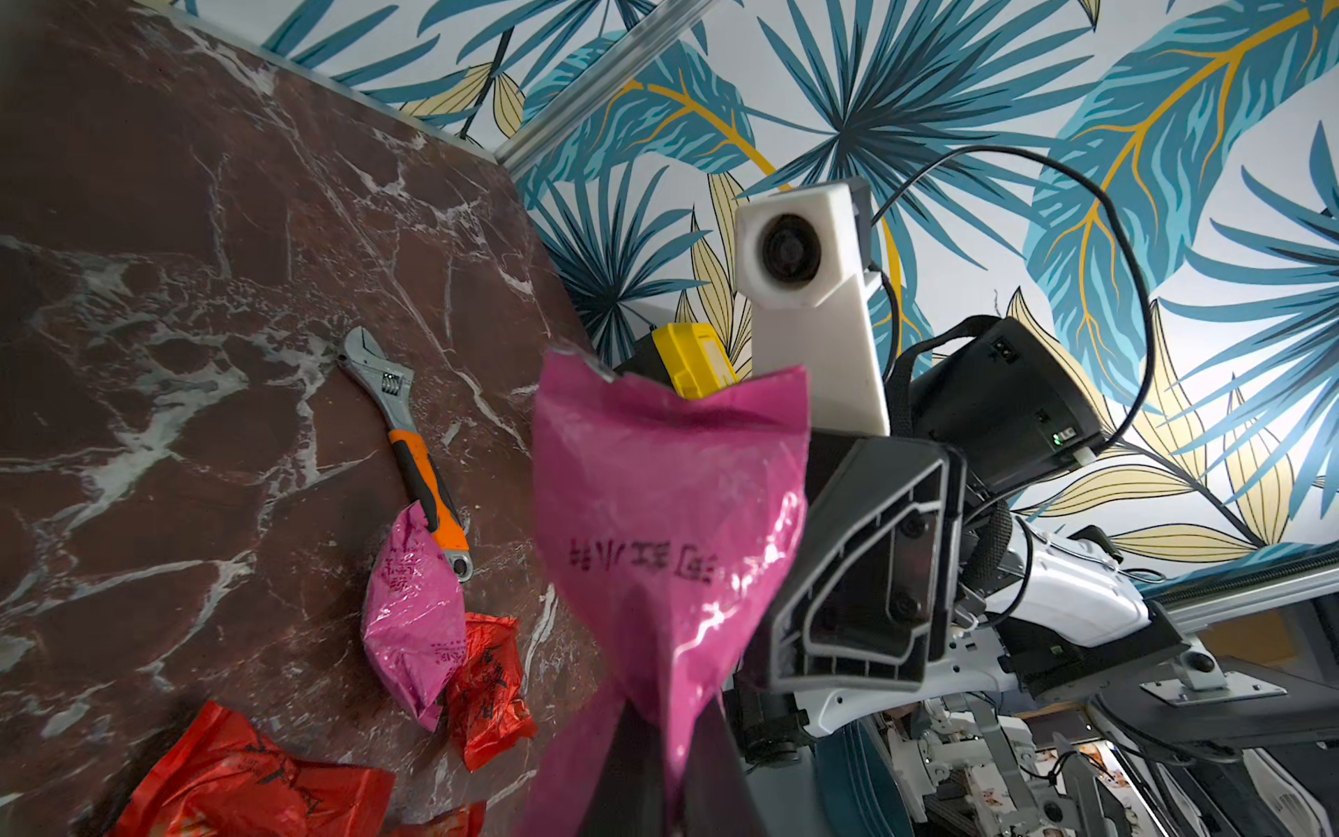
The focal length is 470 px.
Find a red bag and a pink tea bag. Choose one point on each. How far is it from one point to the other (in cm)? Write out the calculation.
Red bag: pixel (490, 716), depth ≈ 30.9 cm
Pink tea bag: pixel (415, 602), depth ≈ 29.3 cm
Offset across the image ≈ 8.6 cm
Depth offset = 30.9 - 29.3 = 1.6 cm
Straight-line distance = sqrt(offset across the image^2 + depth offset^2) = sqrt(8.6^2 + 1.6^2) = 8.7 cm
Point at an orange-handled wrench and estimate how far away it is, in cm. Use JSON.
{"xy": [388, 379], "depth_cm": 37.2}
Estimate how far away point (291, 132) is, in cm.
39.9
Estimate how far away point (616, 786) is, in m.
0.062
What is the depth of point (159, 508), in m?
0.235
